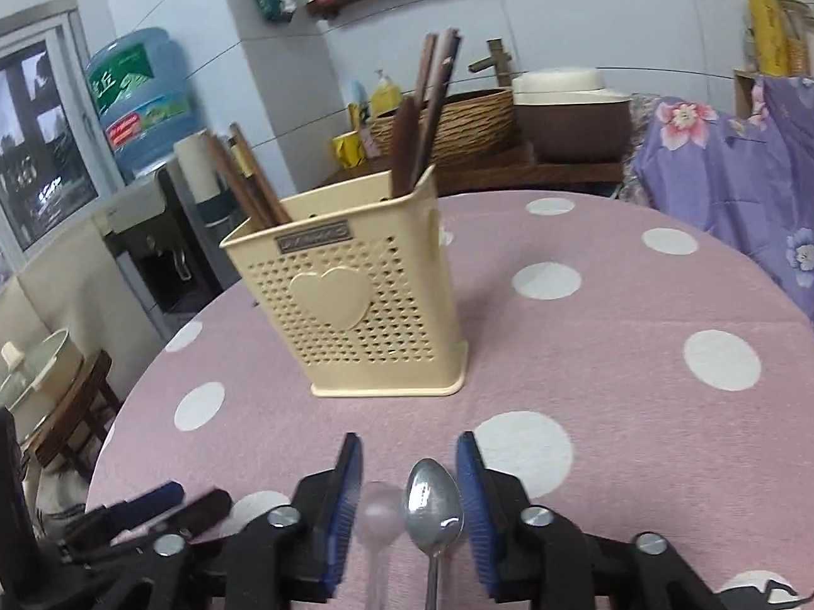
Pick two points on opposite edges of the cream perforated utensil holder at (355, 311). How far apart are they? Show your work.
True span ≈ 16.6 cm
Edges: (323, 188), (363, 396)
Span in pixels = √((363 - 323)² + (396 - 188)²) = 212 px
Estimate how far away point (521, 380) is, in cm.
28.0
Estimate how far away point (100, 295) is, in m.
0.846
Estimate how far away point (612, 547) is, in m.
0.069
